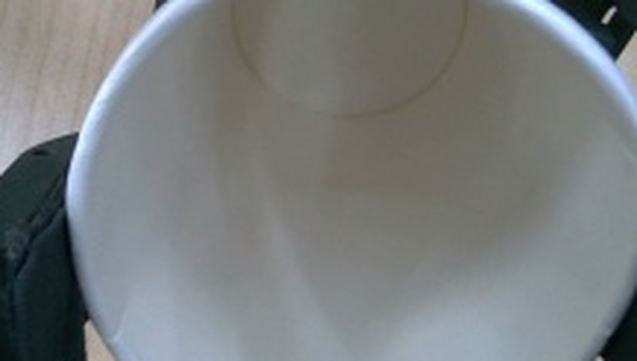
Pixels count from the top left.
Prompt: Give me the range from the camera to the spot at column 271, row 180.
[a] 120 millimetres
[b] 56 millimetres
Response: a

Prompt: what is distance of the cup near column 359, row 201 to the camera
[a] 240 millimetres
[b] 62 millimetres
[c] 31 millimetres
[d] 122 millimetres
Response: d

Prompt: Is it the case that the spot at column 582, row 330 lies farther from the camera than the spot at column 424, row 198?
[a] Yes
[b] No
Response: b

Prompt: So how far away from us is the spot at column 198, row 168 in this picture?
[a] 102 millimetres
[b] 52 millimetres
Response: a

Prompt: Based on this photo, what's the distance between the spot at column 582, row 330 and the cup near column 359, row 201?
[a] 48 millimetres
[b] 81 millimetres
[c] 17 millimetres
[d] 29 millimetres
Response: a

Prompt: Checking: how far is the spot at column 359, row 318 from my camera right now?
[a] 162 millimetres
[b] 101 millimetres
Response: b

Prompt: At what distance from the camera does the spot at column 447, row 274 appear?
[a] 148 millimetres
[b] 217 millimetres
[c] 101 millimetres
Response: c

